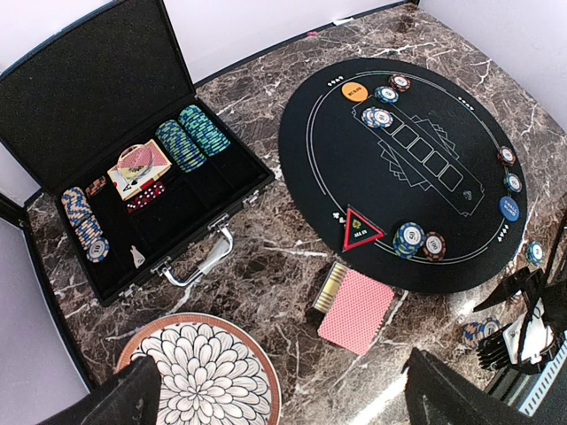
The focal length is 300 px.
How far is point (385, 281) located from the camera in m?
0.39

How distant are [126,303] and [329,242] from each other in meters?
0.29

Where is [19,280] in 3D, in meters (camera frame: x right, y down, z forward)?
(-0.436, 0.113, 0.381)

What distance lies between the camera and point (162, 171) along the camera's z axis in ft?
1.40

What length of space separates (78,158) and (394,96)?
0.55 meters

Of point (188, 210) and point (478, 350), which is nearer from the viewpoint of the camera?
point (478, 350)

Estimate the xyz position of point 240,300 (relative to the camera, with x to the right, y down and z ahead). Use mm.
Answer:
(-45, 112, 380)

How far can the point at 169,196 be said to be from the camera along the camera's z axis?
1.375 feet

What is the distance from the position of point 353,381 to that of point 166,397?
9.37 inches

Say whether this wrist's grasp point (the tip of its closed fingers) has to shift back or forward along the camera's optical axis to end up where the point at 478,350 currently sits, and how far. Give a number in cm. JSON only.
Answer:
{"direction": "forward", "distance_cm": 14.0}

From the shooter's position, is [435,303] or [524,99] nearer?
[435,303]

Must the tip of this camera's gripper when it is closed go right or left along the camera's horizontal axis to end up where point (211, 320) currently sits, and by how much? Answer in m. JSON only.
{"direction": "left", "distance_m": 0.079}

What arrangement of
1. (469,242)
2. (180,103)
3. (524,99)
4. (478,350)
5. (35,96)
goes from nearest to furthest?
1. (478,350)
2. (35,96)
3. (469,242)
4. (180,103)
5. (524,99)

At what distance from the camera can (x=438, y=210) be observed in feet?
1.41

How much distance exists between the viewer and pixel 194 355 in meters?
0.34

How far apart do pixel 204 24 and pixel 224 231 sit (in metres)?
0.36

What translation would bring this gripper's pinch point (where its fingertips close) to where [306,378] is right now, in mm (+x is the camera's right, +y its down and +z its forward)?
(37, 152, 249)

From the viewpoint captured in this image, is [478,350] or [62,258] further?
[62,258]

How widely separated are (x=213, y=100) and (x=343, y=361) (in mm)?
468

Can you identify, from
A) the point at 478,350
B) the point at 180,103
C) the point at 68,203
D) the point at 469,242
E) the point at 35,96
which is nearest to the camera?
the point at 478,350

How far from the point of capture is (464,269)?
39.2 centimetres

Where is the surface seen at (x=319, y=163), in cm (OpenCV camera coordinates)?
(6.7, -7.7, 45.9)

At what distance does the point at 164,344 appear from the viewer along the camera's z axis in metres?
0.34

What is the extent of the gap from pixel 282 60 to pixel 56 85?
41.8 centimetres

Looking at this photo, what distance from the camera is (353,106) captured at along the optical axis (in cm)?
50.7

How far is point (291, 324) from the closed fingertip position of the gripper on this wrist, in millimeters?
290

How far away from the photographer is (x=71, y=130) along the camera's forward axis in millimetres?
366
